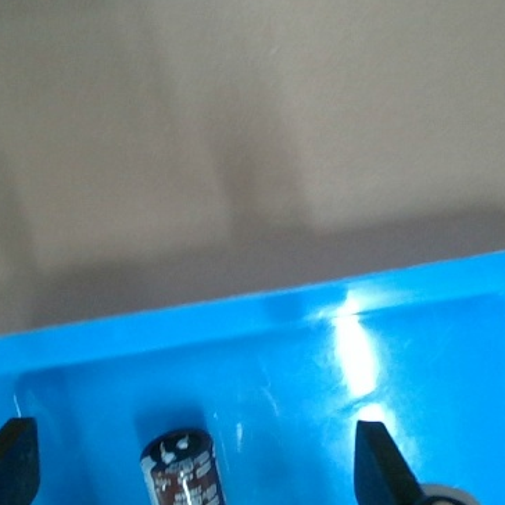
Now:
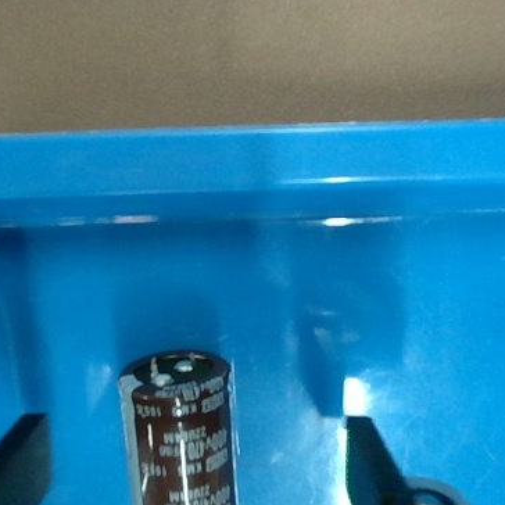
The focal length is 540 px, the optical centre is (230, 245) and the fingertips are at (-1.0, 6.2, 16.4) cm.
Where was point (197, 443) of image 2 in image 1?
[197, 497]
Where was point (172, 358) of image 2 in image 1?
[175, 437]
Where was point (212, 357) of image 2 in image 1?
[201, 433]
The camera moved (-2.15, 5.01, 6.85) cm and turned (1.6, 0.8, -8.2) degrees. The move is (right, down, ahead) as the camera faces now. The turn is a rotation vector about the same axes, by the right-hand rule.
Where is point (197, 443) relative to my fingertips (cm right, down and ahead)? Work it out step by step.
In image 1: (197, 497)
Lens distortion: small
With the camera's turn undone = (197, 497) rotated by (-1.6, -0.8, 8.2) degrees = (152, 508)
Parallax in y = 508 - 443 = 65 px
Pixels from centre = 508 - 245 = 263 px
Depth = (focal length * move down - pixels from centre * move ahead) / parallax = (540 * 5.01 - 263 * 6.85) / 65 = (2705.4 - 1801.55) / 65 = 903.85 / 65 = 13.9 cm
Right of the camera = (x - centre x) * depth / focal length = (197 - 230) * 13.9 / 540 = -0.8 cm
Down from the camera = (y - centre y) * depth / focal length = (443 - 245) * 13.9 / 540 = 5.1 cm
From the fingertips = (right, down, depth) - fingertips = (-0.8, 5.1, 13.9) - (-1.0, 6.2, 16.4) = (0.2, -1.1, -2.5) cm
Would closing now pinch that exact spot? maybe
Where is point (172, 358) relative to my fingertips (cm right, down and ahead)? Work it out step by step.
In image 1: (175, 437)
Lens distortion: small
With the camera's turn undone = (175, 437) rotated by (-1.6, -0.8, 8.2) degrees = (139, 444)
Parallax in y = 444 - 358 = 86 px
Pixels from centre = 444 - 245 = 199 px
Depth = (focal length * move down - pixels from centre * move ahead) / parallax = (540 * 5.01 - 199 * 6.85) / 86 = (2705.4 - 1363.15) / 86 = 1342.25 / 86 = 15.6 cm
Right of the camera = (x - centre x) * depth / focal length = (172 - 230) * 15.6 / 540 = -1.7 cm
Down from the camera = (y - centre y) * depth / focal length = (358 - 245) * 15.6 / 540 = 3.3 cm
From the fingertips = (right, down, depth) - fingertips = (-1.7, 3.3, 15.6) - (-1.0, 6.2, 16.4) = (-0.7, -2.9, -0.8) cm
Would closing now pinch that exact spot? no
